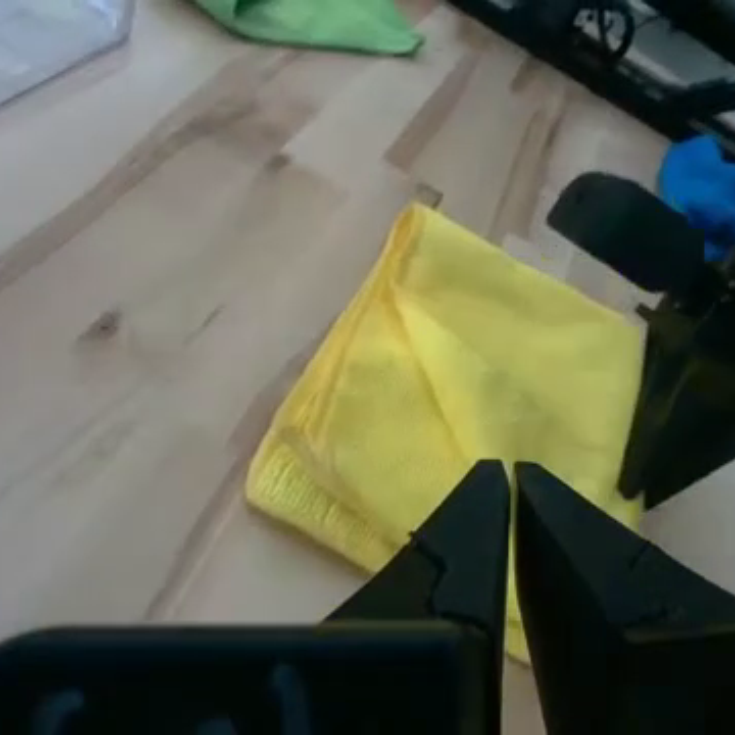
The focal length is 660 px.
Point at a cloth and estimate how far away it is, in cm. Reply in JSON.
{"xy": [476, 366], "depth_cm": 28.1}
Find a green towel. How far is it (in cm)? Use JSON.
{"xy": [313, 31], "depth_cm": 40.6}
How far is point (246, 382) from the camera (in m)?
0.233
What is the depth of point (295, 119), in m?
0.346
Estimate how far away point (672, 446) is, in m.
0.245
